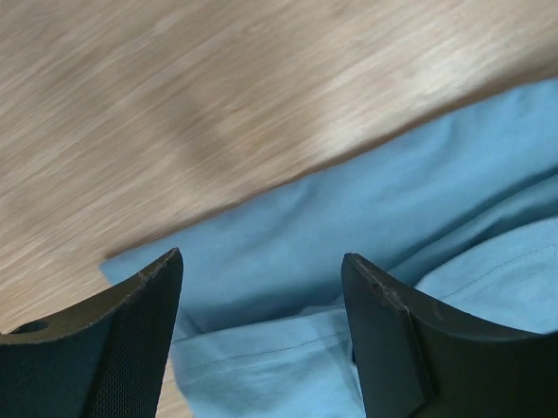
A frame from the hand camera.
Question: distance from camera to point [213, 167], in inches?
Answer: 7.4

Question: How much distance separates the camera from point [536, 115], in inches?
Answer: 7.1

Question: what is distance between point [333, 357] and point [536, 115]
Measure in inches.
Answer: 6.3

Question: how much deeper in the frame is point [333, 357] than point [258, 96]
Measure in inches.
Answer: 1.2

